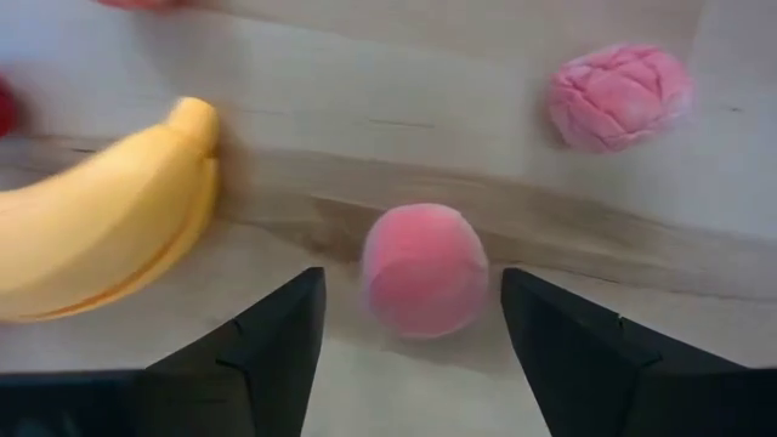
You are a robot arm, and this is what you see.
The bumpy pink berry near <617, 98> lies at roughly 8.1 cm from the camera.
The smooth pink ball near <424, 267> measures 3.1 cm across.
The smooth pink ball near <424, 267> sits 9.3 cm from the camera.
